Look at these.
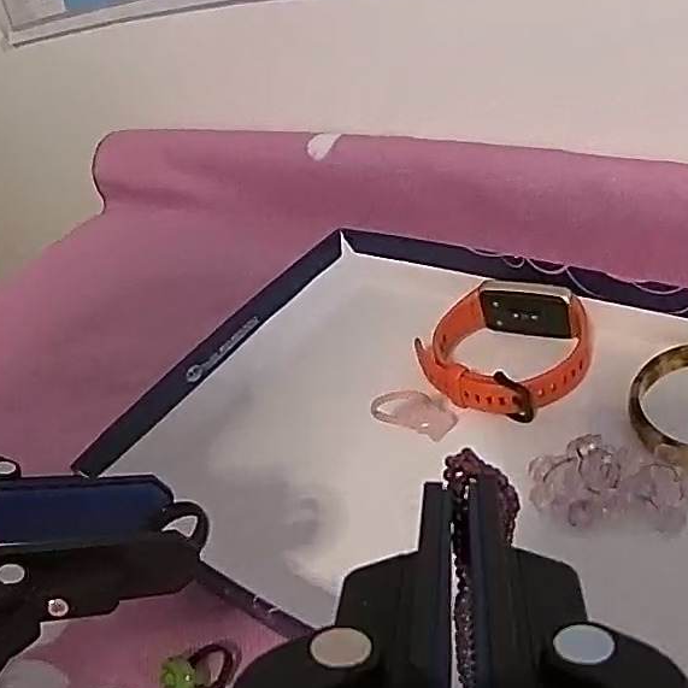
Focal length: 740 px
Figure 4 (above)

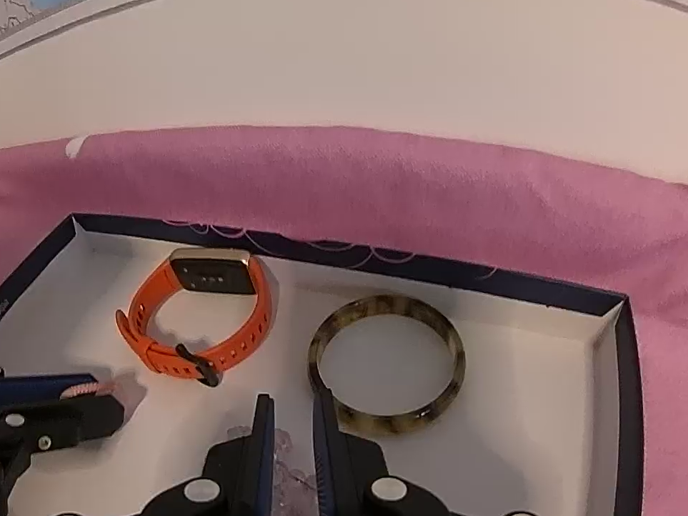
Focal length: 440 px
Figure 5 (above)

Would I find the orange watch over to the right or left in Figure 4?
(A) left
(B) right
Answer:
(B) right
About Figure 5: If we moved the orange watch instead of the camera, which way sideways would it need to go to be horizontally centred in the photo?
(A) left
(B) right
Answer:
(B) right
